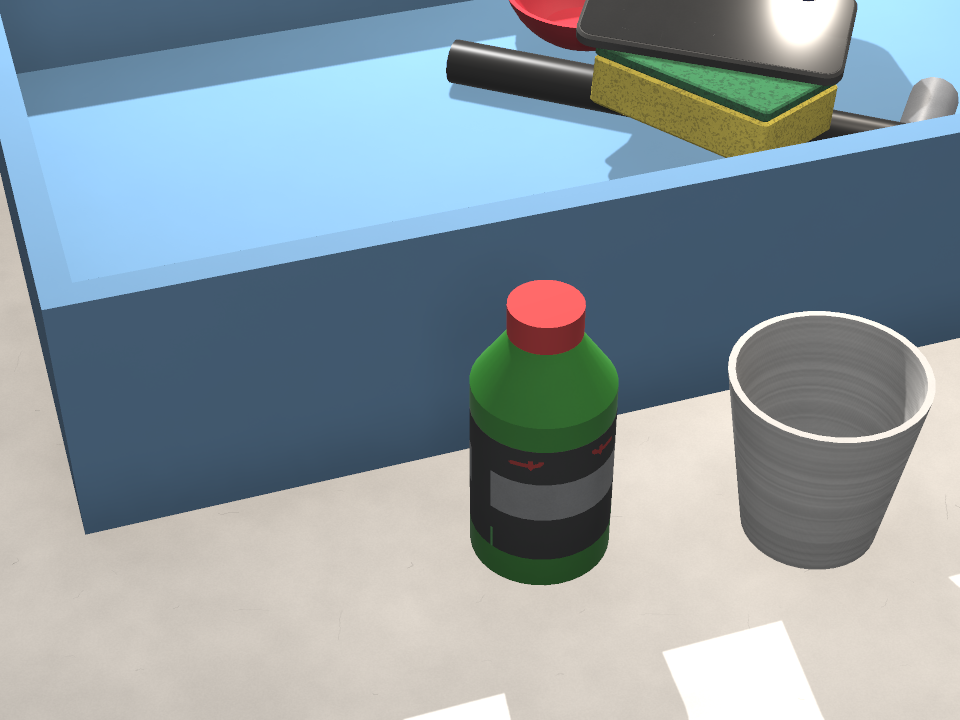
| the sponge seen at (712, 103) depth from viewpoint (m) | 0.922 |
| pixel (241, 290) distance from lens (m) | 0.713 |
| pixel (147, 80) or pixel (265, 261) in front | pixel (265, 261) |
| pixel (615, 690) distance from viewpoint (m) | 0.699 |
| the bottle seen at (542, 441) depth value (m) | 0.692 |
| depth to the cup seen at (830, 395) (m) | 0.766 |
